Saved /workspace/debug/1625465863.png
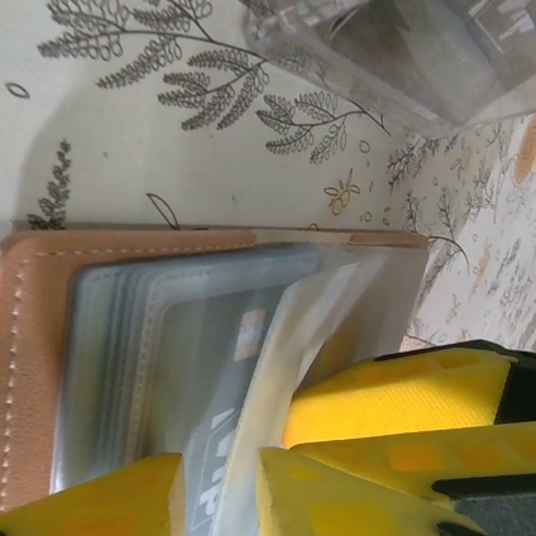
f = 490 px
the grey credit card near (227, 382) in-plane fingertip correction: 0.002 metres right / 0.005 metres up
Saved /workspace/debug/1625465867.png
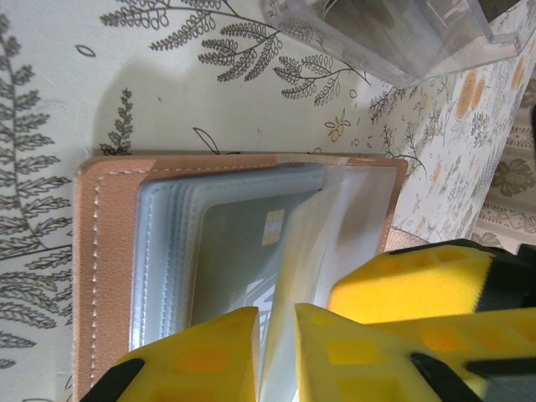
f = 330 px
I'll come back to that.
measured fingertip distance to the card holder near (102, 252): 0.051 metres
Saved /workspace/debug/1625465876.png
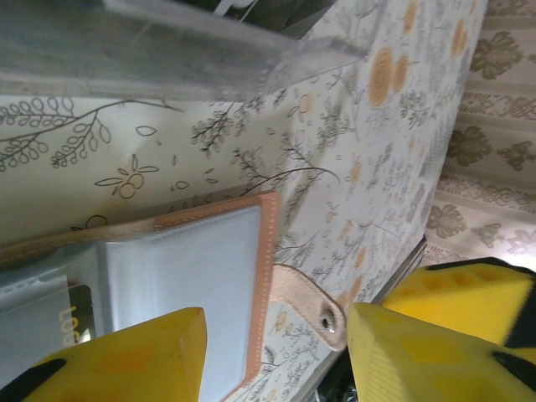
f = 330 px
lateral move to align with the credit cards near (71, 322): 0.052 metres left
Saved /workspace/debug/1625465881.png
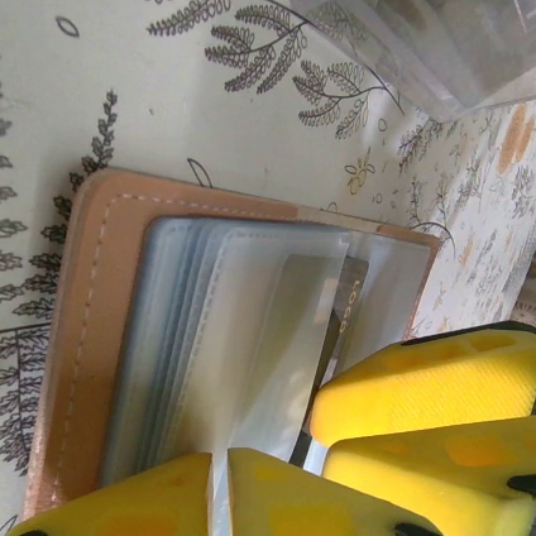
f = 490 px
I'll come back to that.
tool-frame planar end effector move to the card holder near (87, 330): 0.020 metres left / 0.036 metres up
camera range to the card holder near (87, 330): 0.072 metres
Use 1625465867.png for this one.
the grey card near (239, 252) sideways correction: 0.011 metres left
